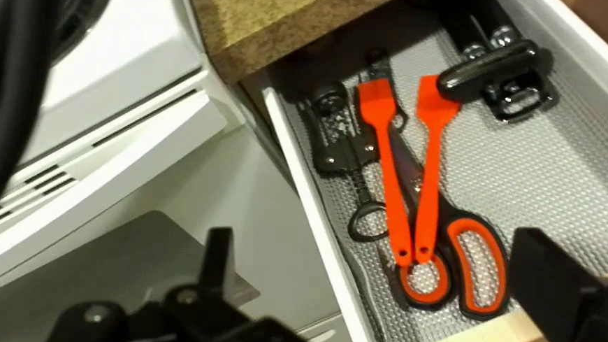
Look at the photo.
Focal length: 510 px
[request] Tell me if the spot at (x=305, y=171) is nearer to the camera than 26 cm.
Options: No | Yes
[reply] No
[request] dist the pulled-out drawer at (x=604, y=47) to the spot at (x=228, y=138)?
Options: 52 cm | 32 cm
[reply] 32 cm
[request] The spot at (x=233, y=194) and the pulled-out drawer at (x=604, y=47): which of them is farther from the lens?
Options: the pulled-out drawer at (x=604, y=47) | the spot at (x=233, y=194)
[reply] the spot at (x=233, y=194)
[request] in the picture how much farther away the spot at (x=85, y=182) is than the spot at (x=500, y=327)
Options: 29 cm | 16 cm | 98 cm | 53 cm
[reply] 16 cm
